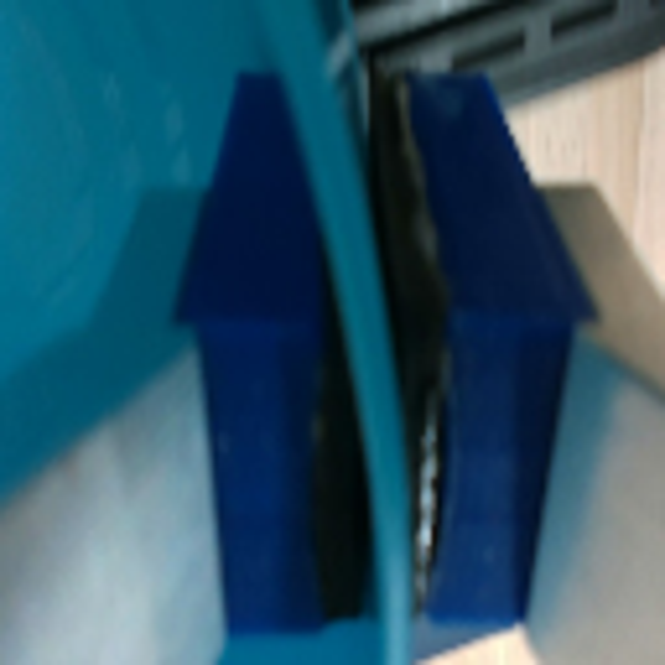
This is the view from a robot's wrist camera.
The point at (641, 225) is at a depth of 37.8 cm.
